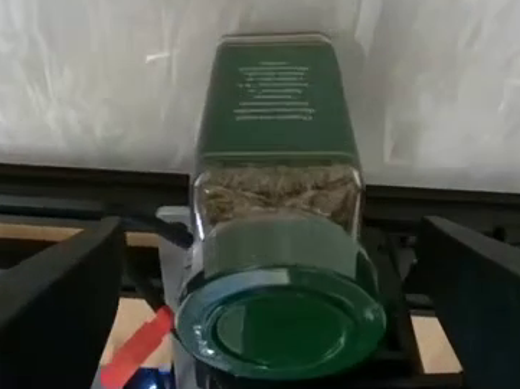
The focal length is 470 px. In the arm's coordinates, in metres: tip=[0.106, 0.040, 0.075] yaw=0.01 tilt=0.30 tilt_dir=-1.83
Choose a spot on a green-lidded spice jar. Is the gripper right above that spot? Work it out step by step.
Green-lidded spice jar: at (280, 316)
Going straight down, the gripper lands at: (277, 62)
Gap right in the picture ≈ 0.002 m
Gap up in the picture ≈ -0.007 m
Picture right, in the arm's axes = (cos(yaw), sin(yaw)) = (cos(0.01), sin(0.01)) = (1.000, 0.010)
Picture up, in the arm's axes = (-sin(yaw), cos(yaw)) = (-0.010, 1.000)
Move = gap right × picture right + gap up × picture up = 0.002 × (1.000, 0.010) + (-0.007) × (-0.010, 1.000) = (0.002, -0.007) m
New position = tip + move = (0.106, 0.040) + (0.002, -0.007) = (0.108, 0.033) m
Distance to move = √(0.002² + (-0.007)²) = 0.007 m
Lined up (within 0.02 m)? 0.007 < 0.02, so yes
